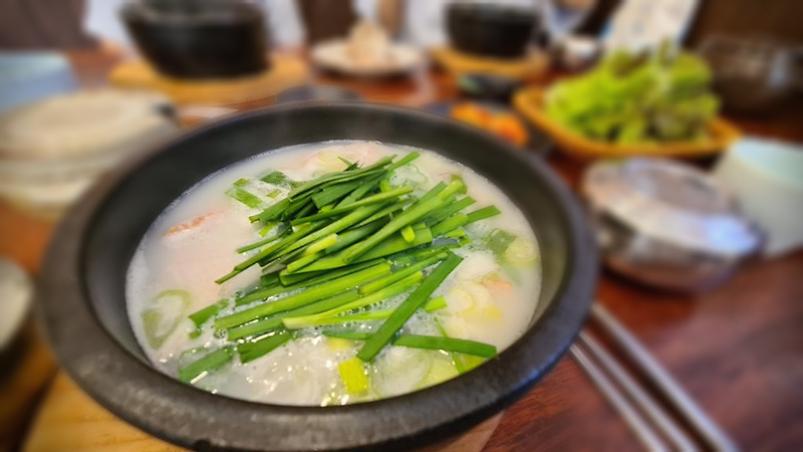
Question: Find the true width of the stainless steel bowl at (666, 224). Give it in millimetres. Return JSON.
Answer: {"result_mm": 86}

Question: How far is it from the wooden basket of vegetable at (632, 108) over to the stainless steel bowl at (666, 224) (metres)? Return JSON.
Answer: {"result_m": 0.161}

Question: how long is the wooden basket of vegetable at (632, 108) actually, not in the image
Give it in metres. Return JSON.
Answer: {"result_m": 0.205}

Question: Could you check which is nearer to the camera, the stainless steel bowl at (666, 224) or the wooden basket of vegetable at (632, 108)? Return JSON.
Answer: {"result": "stainless steel bowl"}

